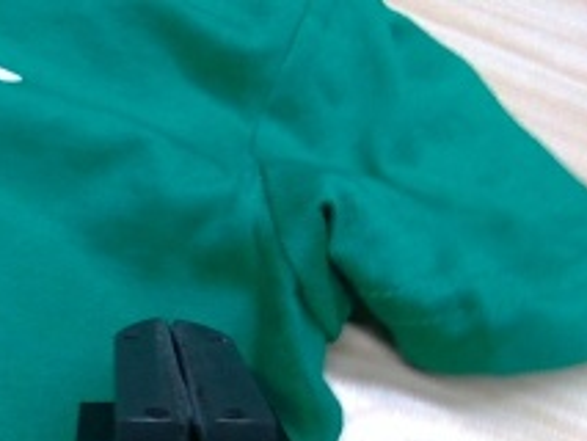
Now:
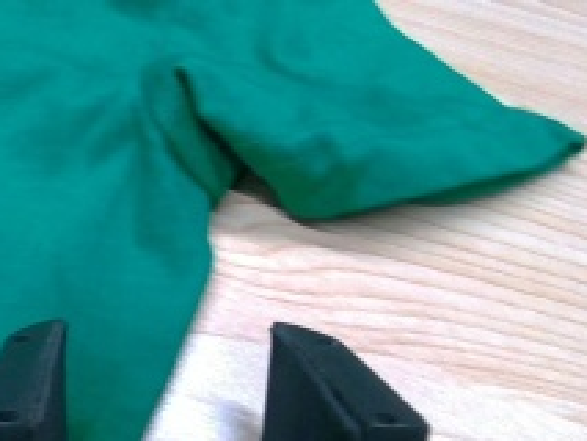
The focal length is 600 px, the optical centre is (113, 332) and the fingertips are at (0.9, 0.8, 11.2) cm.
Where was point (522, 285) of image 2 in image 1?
out of view
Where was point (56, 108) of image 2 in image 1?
[148, 192]
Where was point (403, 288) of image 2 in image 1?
out of view
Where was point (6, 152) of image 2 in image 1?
[91, 244]
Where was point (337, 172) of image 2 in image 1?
[477, 335]
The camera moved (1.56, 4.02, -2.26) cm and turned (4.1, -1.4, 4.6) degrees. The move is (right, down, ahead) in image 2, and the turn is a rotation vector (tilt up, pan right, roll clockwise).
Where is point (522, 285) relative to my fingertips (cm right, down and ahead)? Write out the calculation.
In image 1: out of view, so can't triangulate
Depth ≈ 13.0 cm
Right of the camera = (x - centre x) × depth / focal length = (522 - 113) × 13.0 / 600 = 8.9 cm
Down from the camera = (y - centre y) × depth / focal length = (285 - 332) × 13.0 / 600 = -1.0 cm
Offset = (right, down, depth) - fingertips = (8.9, -1.0, 13.0) - (0.9, 0.8, 11.2) = (8.0, -1.8, 1.8) cm
Between the fingers? no
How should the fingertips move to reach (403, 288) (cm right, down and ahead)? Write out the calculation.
In image 1: out of view, so can't triangulate
Depth ≈ 13.0 cm
Right of the camera = (x - centre x) × depth / focal length = (403 - 113) × 13.0 / 600 = 6.3 cm
Down from the camera = (y - centre y) × depth / focal length = (288 - 332) × 13.0 / 600 = -1.0 cm
Offset = (right, down, depth) - fingertips = (6.3, -1.0, 13.0) - (0.9, 0.8, 11.2) = (5.4, -1.8, 1.8) cm
Between the fingers? no
